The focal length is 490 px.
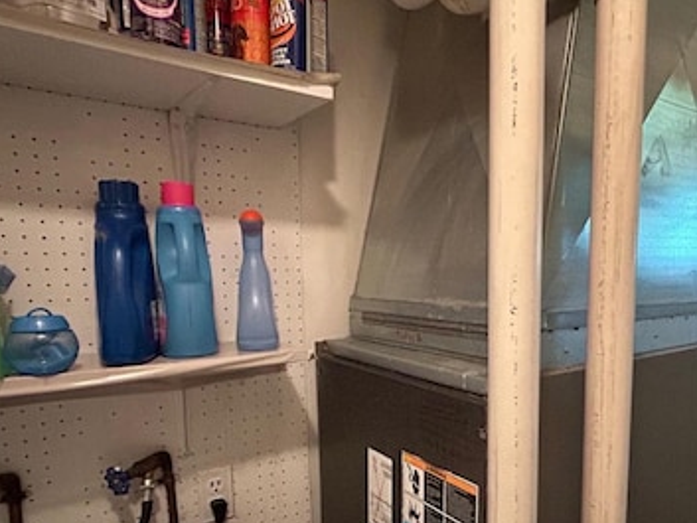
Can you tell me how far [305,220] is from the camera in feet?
4.01

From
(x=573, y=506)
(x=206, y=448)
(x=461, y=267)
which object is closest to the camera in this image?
(x=573, y=506)

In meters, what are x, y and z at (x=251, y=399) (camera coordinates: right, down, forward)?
(-0.21, 0.33, 1.14)

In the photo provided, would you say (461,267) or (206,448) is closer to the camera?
(461,267)

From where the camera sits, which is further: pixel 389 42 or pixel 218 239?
pixel 389 42

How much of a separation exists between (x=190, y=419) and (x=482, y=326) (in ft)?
2.22

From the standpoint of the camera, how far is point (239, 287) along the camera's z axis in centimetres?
105

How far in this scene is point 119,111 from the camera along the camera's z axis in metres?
1.07

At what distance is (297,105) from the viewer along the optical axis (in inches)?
40.9

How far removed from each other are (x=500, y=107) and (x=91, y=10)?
1.88ft

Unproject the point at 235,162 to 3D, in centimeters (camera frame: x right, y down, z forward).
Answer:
(-22, -19, 115)

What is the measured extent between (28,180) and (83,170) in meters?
0.09

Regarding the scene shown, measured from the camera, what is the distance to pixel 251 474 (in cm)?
112

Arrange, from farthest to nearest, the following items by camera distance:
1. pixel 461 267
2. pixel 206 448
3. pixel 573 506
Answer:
pixel 206 448, pixel 461 267, pixel 573 506

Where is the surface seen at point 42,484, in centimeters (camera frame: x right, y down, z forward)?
(-55, 42, 94)

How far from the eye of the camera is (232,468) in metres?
1.10

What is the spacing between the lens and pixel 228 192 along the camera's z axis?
1.14 m

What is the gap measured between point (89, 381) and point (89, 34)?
479 millimetres

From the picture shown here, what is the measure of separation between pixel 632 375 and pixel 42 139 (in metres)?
1.08

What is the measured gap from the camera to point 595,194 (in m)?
0.68

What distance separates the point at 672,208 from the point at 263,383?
92 centimetres

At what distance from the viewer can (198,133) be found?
3.69 feet

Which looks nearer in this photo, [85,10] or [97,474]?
[85,10]
